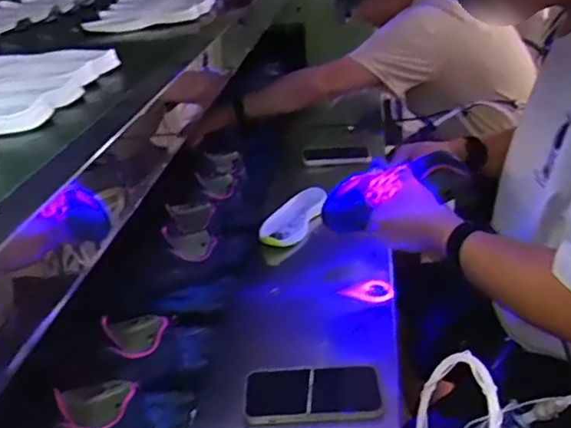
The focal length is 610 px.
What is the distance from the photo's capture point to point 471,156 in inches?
39.80

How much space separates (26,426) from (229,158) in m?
0.721

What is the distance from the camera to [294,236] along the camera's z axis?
107.9 centimetres

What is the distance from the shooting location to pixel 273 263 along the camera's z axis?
3.520ft

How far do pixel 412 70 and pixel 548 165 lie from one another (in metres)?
0.666

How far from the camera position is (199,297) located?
1.011 m

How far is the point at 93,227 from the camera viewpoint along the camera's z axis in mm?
946

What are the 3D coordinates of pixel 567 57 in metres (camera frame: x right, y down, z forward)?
(0.393, -0.218, 0.847)

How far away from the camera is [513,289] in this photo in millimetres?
659

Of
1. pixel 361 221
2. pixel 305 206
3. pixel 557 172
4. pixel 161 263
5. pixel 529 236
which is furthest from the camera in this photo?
pixel 305 206

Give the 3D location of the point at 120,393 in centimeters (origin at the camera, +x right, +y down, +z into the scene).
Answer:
(-19.6, 21.5, 73.2)

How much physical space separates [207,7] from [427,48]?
0.469m

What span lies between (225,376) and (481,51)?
0.862 metres

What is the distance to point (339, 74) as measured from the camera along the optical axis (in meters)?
1.253

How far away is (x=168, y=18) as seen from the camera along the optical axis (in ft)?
3.961

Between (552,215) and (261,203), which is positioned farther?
(261,203)

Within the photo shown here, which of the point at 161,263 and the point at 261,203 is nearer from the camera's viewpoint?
the point at 161,263

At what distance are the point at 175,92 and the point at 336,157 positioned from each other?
393 mm

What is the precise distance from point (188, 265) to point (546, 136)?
583 millimetres

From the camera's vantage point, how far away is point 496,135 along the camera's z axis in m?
1.372

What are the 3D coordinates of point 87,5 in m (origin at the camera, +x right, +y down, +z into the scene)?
(-0.457, -0.482, 1.425)

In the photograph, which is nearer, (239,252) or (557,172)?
(557,172)

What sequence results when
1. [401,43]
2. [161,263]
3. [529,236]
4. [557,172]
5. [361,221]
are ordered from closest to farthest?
[557,172] < [529,236] < [361,221] < [161,263] < [401,43]
